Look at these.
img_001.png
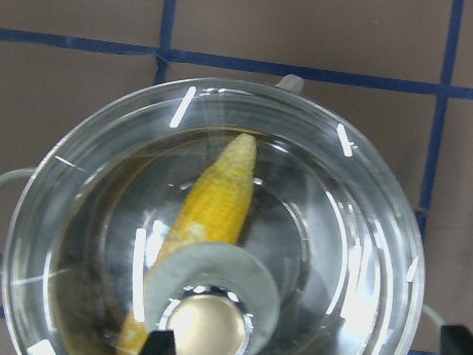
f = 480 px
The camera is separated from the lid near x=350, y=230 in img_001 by 33.0 centimeters.
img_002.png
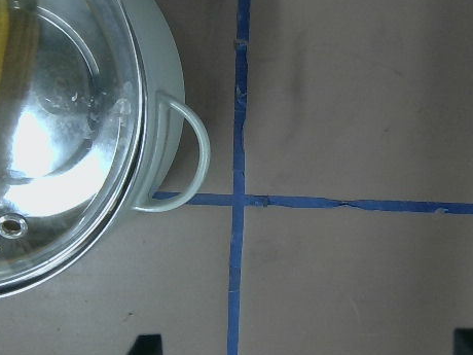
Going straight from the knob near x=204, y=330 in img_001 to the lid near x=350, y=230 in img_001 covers 14.9 centimeters.
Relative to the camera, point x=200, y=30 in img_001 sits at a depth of 39.4 centimeters.
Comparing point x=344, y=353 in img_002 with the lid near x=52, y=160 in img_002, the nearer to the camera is the lid near x=52, y=160 in img_002.
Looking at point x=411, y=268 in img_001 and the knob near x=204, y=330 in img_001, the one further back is point x=411, y=268 in img_001.
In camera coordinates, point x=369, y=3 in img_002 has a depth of 37.5 centimeters.
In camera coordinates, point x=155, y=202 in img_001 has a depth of 35.8 centimeters.
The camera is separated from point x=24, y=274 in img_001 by 28.8 centimeters.
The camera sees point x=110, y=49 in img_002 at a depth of 26.8 centimeters.
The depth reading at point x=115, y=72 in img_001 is 40.1 centimeters.
